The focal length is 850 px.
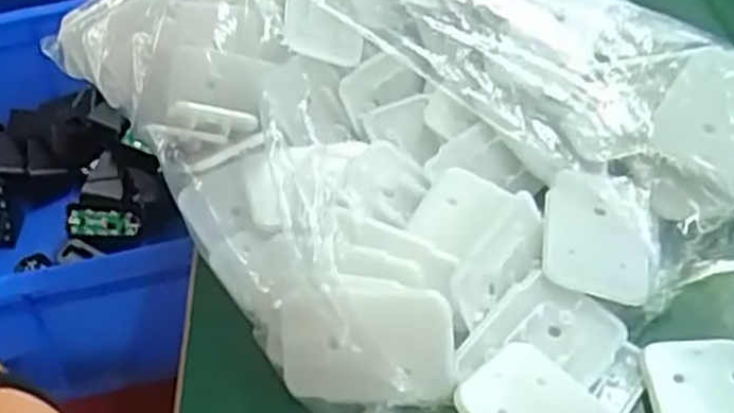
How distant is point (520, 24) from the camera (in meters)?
0.422

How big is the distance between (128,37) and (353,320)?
8.25 inches

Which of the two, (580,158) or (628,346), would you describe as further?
(580,158)

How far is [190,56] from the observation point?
1.371 ft

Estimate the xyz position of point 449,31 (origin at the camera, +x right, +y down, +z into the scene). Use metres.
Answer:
(0.039, -0.086, 0.419)

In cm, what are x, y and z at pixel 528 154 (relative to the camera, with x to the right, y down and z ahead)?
(7.4, -2.5, 40.6)

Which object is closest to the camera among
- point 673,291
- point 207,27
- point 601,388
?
point 601,388

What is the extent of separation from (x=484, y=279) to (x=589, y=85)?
0.115 meters

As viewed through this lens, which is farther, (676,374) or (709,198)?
(709,198)

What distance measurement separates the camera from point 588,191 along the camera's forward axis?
38.5cm

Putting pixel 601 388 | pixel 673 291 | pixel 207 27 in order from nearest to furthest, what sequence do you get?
pixel 601 388
pixel 673 291
pixel 207 27

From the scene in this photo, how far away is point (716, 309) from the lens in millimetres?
364

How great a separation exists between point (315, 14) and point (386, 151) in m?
0.083

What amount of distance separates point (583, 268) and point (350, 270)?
0.311ft

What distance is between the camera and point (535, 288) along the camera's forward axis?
358 mm

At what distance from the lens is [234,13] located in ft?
1.359

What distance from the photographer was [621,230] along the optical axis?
14.66 inches

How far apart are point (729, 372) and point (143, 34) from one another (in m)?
0.304

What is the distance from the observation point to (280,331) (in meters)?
0.347

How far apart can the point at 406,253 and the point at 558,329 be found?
0.215 ft

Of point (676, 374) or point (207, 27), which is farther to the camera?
point (207, 27)

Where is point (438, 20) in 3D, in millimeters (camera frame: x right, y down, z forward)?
(35, -92, 423)

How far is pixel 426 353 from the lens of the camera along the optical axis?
328 mm
